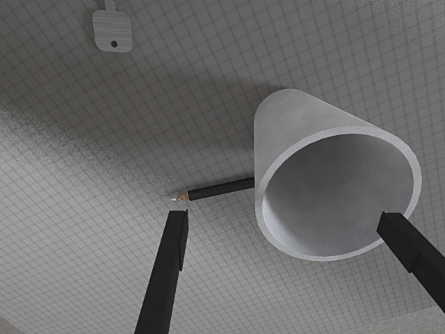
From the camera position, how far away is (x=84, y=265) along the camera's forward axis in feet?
0.882

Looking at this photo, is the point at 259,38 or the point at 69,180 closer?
the point at 259,38

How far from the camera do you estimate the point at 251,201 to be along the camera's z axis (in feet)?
0.770

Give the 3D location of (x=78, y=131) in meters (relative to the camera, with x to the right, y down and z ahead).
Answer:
(-0.104, -0.026, 0.204)

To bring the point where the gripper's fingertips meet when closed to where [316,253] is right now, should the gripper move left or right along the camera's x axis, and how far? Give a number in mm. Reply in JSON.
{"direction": "right", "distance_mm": 20}

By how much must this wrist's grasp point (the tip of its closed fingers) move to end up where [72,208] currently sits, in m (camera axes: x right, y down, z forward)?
(-0.150, 0.014, 0.130)

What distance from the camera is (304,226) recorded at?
0.144 m

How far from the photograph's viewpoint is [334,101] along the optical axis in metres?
0.195

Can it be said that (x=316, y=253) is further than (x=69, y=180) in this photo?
No

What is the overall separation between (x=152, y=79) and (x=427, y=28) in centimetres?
17.5

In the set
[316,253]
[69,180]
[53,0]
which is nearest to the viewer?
[316,253]

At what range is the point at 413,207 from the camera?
0.116m

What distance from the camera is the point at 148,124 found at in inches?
7.94

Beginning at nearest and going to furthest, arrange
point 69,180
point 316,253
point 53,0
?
point 316,253, point 53,0, point 69,180

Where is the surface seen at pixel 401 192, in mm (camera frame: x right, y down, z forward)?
(76, 11, 119)

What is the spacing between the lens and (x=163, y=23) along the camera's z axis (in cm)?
17.1

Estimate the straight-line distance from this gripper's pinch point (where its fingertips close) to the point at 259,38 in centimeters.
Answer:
12.2

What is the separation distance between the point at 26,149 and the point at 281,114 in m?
0.189

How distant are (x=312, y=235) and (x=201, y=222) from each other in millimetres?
124

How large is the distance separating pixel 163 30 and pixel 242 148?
3.74 inches

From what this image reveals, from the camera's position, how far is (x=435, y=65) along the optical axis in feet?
0.604

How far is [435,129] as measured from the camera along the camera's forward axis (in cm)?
20.6

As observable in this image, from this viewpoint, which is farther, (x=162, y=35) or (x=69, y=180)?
(x=69, y=180)

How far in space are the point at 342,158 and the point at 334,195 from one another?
0.92 inches

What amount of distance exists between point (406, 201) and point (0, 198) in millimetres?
283

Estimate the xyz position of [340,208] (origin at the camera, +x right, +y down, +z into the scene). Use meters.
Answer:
(0.062, 0.022, 0.148)
